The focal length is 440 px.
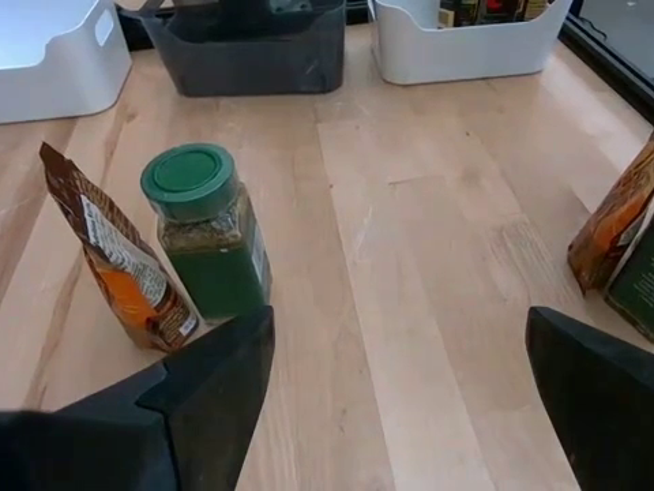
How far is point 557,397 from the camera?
8.9 centimetres

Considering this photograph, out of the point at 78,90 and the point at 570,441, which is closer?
the point at 570,441

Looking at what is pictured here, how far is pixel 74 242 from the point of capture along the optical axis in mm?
347

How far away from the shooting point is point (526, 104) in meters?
0.419

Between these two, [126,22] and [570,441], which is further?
[126,22]

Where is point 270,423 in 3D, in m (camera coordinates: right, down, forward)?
(-0.030, 0.096, 0.241)

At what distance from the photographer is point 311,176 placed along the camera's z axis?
374 mm

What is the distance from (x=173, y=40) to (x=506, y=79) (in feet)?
1.097

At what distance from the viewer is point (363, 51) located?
0.521 m

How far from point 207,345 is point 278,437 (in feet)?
0.569

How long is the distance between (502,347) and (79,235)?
0.226 meters

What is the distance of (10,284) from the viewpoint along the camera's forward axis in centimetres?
32.4

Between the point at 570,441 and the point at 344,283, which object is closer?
the point at 570,441

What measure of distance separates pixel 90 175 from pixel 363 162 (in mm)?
237

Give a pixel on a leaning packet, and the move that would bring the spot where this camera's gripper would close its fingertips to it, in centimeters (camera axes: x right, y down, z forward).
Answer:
(111,261), offset (-11.6, -1.2, 9.9)

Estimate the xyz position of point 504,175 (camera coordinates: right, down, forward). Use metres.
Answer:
(0.146, -0.058, 0.355)

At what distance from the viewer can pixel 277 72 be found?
44.5 cm

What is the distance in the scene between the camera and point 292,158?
0.392m
